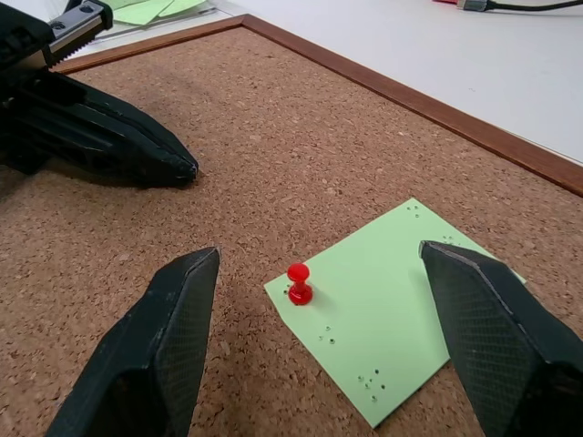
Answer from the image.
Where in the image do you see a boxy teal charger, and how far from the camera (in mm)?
Not visible.
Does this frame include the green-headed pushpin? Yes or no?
No.
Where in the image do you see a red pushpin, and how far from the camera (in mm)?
<299, 284>, 112 mm
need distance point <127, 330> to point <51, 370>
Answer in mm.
Approx. 59 mm.
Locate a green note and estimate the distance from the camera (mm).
<393, 291>, 119 mm
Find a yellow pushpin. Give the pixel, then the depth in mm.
Can't see any yellow pushpin.
